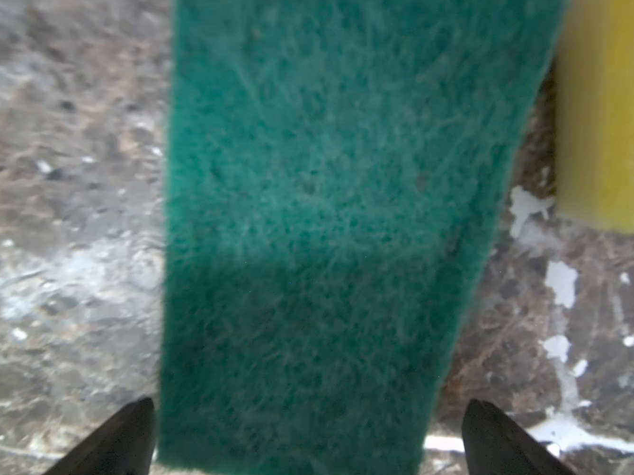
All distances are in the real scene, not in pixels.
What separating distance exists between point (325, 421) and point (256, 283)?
37 mm

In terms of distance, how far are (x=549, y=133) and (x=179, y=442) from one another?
0.389 ft

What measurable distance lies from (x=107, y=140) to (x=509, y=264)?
112mm

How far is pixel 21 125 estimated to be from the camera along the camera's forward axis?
3.09 inches

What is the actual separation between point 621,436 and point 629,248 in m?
0.06

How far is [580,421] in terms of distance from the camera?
108 mm

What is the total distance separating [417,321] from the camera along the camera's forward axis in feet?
0.24

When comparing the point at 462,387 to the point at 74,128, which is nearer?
the point at 74,128

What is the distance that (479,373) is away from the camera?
102mm

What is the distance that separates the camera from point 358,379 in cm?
7.5

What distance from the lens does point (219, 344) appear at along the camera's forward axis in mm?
73

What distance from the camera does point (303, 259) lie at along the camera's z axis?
0.07 metres

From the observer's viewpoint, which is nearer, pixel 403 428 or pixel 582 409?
pixel 403 428

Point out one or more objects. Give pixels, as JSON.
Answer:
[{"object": "dark green sponge", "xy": [329, 199]}]

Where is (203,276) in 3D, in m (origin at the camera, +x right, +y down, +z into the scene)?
(-0.025, 0.008, 0.069)

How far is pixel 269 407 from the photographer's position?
77 mm

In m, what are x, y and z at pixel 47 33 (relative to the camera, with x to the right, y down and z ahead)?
(-0.064, -0.045, 0.073)
